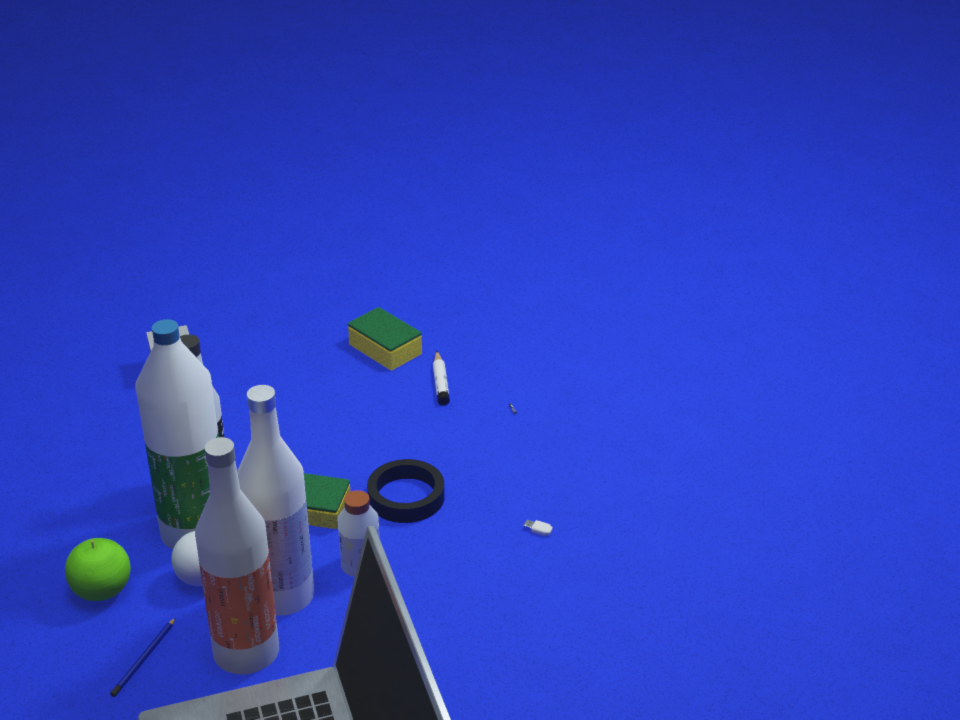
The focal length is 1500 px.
Judging by eye, the sponge @ column 385, row 338 is 2.17 meters from the camera.
Measured point to point, the bottle @ column 176, row 430 and the pen @ column 142, row 658 are 0.26 meters apart.
The pen @ column 142, row 658 has a depth from the camera of 1.71 meters.
